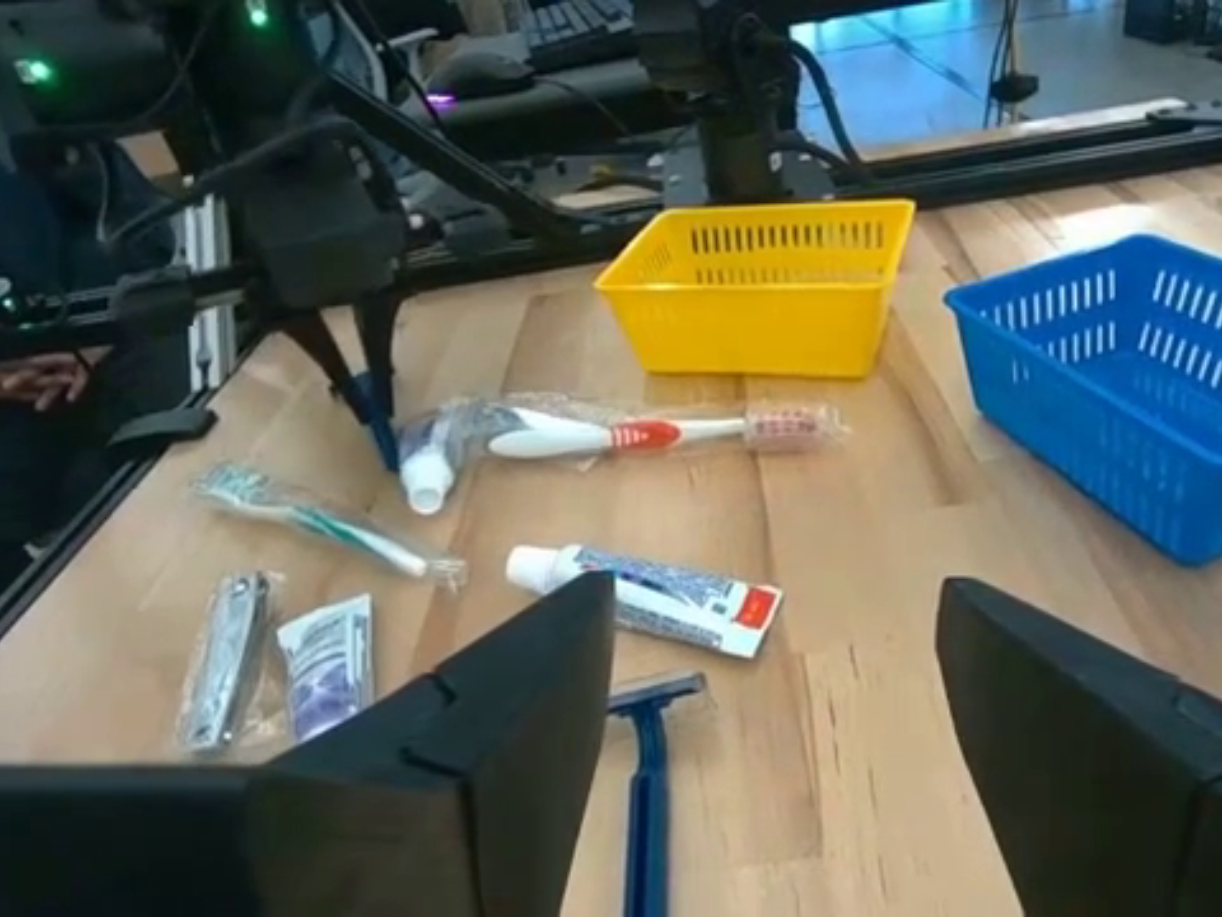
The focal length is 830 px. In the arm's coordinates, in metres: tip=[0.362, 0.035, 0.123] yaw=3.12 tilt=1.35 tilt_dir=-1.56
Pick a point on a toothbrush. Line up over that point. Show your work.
Toothbrush: pixel (793, 429)
Spot straight below the gripper: below the image
Error right in the image ≈ 0.005 m
Error up in the image ≈ 0.237 m
Image right, in the arm's axes = (cos(yaw), sin(yaw)) = (cos(3.12), sin(3.12)) = (-1.000, 0.022)
Image up, in the arm's axes = (-sin(yaw), cos(yaw)) = (-0.022, -1.000)
Move = error right * image right + error up * image up = 0.005 * (-1.000, 0.022) + 0.237 * (-0.022, -1.000) = (-0.010, -0.237) m
Target = tip + move = (0.362, 0.035) + (-0.010, -0.237) = (0.352, -0.202) m
Length of the move = sqrt((-0.010)^2 + (-0.237)^2) = 0.237 m
Already lined up (within 0.02 m)? 0.237 >= 0.02, so no
